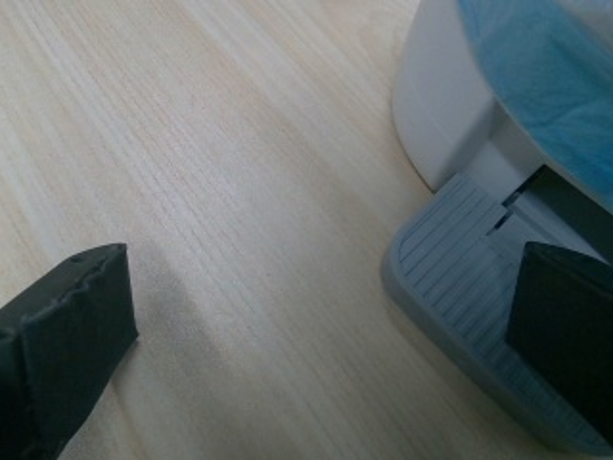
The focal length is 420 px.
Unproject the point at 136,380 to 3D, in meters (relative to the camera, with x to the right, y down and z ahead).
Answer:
(-0.039, 0.035, 0.093)

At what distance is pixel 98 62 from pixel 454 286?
0.131m

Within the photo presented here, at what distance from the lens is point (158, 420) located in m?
0.090

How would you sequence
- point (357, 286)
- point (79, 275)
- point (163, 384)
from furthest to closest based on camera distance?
point (357, 286), point (163, 384), point (79, 275)

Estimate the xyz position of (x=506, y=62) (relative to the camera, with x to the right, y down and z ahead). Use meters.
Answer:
(0.040, -0.033, 0.085)

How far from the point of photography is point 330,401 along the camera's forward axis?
99 millimetres

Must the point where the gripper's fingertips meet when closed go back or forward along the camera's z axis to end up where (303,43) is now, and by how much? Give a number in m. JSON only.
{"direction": "forward", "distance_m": 0.045}

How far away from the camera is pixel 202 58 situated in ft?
0.474

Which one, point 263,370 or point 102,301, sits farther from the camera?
point 263,370

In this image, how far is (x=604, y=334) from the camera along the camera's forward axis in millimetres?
69

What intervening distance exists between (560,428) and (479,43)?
8.6 cm

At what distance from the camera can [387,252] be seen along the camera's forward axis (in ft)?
0.360

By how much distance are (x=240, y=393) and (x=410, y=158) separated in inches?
3.40

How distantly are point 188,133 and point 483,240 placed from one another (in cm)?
9.1

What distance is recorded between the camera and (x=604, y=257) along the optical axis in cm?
9.9

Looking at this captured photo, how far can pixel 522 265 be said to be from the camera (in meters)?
0.085

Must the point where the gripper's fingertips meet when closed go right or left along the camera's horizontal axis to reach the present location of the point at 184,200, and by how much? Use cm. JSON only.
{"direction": "left", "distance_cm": 3.7}

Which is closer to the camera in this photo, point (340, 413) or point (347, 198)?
point (340, 413)

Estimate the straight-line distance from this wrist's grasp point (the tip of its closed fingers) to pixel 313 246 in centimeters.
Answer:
0.5

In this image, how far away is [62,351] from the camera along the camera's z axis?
0.060m

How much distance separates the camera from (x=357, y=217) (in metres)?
0.125

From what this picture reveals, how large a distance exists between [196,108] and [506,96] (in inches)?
3.54

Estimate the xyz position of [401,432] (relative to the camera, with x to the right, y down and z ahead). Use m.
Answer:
(0.022, 0.047, 0.099)

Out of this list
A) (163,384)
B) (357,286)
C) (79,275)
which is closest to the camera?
(79,275)

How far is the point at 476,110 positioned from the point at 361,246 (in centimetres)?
4.6

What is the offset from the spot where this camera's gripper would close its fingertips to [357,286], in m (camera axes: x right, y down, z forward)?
(0.012, 0.009, 0.002)

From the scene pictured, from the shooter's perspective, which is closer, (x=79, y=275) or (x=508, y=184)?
(x=79, y=275)
